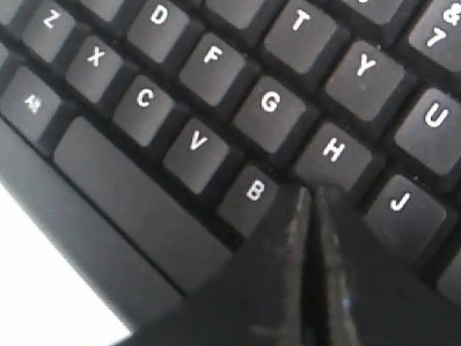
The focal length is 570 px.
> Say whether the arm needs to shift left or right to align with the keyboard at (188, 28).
Left
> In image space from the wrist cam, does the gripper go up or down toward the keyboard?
Up
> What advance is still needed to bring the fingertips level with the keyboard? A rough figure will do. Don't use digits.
Four centimetres
